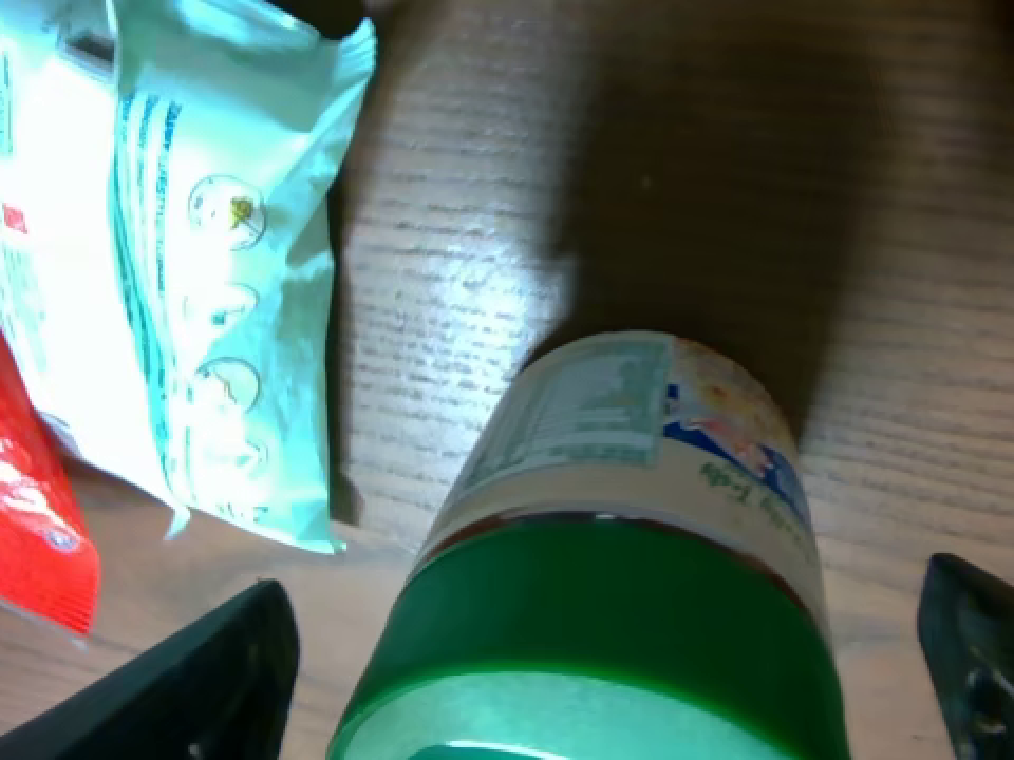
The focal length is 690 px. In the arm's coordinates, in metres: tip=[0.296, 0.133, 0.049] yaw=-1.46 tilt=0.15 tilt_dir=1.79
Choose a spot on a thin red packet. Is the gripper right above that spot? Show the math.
Thin red packet: at (1, 520)
Going straight down, the gripper lands at: (633, 416)
Offset right in the picture ≈ -0.144 m
Offset up in the picture ≈ -0.025 m
Picture right, in the arm's axes = (cos(yaw), sin(yaw)) = (cos(-1.46), sin(-1.46)) = (0.111, -0.994)
Picture up, in the arm's axes = (-sin(yaw), cos(yaw)) = (0.994, 0.111)
Move = offset right × picture right + offset up × picture up = -0.144 × (0.111, -0.994) + (-0.025) × (0.994, 0.111) = (-0.041, 0.140) m
Goal = tip + move = (0.296, 0.133) + (-0.041, 0.140) = (0.255, 0.273) m
Length of the move = √((-0.041)² + 0.140²) = 0.146 m
Lined up (within 0.02 m)? 0.146 ≥ 0.02, so no
